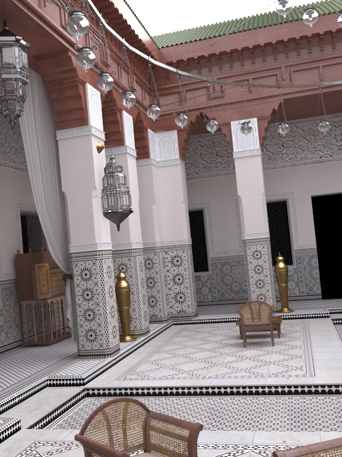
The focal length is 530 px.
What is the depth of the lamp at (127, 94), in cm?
271.7
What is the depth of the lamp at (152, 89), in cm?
299.7
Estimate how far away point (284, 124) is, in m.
3.707
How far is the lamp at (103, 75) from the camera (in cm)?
241.7
